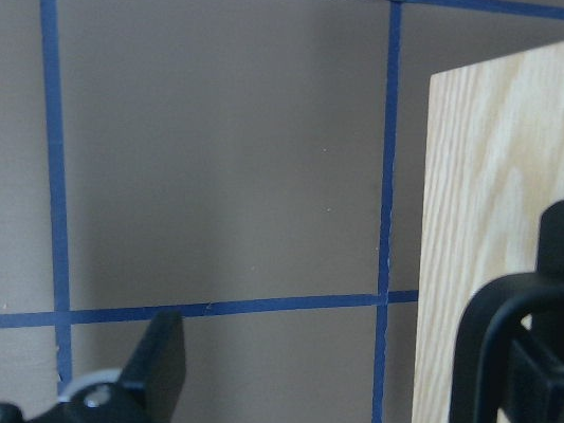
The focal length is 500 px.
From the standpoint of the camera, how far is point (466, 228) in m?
0.189

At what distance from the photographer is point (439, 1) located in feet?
1.247

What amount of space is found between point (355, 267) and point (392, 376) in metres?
0.104

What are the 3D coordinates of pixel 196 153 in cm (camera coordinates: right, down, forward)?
(-6.1, -4.1, 35.6)

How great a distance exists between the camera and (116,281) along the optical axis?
14.05 inches

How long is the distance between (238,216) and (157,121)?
0.089 metres

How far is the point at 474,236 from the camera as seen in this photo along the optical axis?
0.185 m

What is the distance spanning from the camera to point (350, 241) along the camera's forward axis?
393mm

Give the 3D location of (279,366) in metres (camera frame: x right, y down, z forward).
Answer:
(-0.002, 0.123, 0.394)

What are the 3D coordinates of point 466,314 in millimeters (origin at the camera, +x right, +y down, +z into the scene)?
(51, 28, 135)

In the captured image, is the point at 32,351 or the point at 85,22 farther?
the point at 32,351

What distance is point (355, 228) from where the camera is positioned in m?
0.392

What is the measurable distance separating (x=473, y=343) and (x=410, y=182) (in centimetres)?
27.8

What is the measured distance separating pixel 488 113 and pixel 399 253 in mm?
238

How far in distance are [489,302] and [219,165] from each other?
259mm

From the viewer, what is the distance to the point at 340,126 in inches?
14.84

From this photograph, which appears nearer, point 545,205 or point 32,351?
point 545,205

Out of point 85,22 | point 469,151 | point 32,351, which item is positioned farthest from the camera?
point 32,351

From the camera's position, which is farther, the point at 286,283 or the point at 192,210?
the point at 286,283

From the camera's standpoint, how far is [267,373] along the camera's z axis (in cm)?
39.3

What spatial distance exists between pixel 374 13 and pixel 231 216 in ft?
0.614

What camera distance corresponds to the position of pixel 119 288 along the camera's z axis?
0.358 metres

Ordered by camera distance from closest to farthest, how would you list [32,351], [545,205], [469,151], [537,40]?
[545,205], [469,151], [32,351], [537,40]
